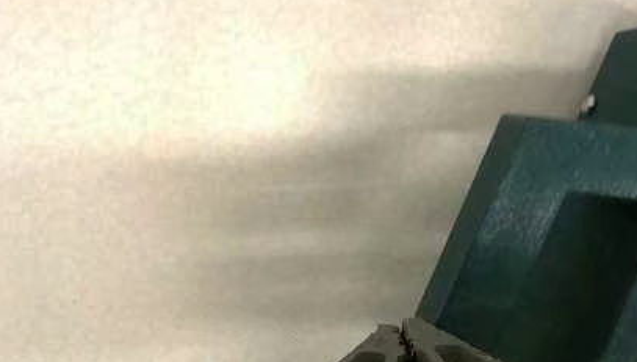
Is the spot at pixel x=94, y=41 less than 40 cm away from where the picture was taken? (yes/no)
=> yes
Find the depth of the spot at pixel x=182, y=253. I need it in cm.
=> 23.0 cm
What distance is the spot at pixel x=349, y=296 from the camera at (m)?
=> 0.233 m
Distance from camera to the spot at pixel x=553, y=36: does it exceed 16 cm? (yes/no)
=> yes
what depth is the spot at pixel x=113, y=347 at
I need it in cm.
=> 23.4 cm
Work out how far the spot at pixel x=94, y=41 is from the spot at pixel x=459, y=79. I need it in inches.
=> 4.6 in
